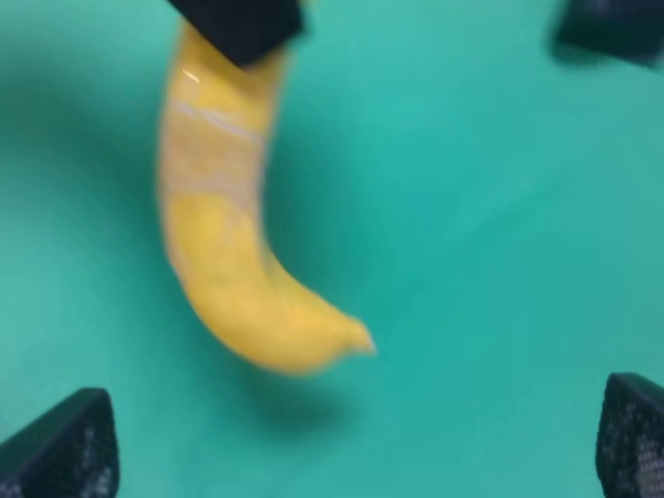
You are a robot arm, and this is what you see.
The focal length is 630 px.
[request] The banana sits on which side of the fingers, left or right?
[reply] Hmm, left.
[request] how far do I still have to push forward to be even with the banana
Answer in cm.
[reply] About 8.7 centimeters.
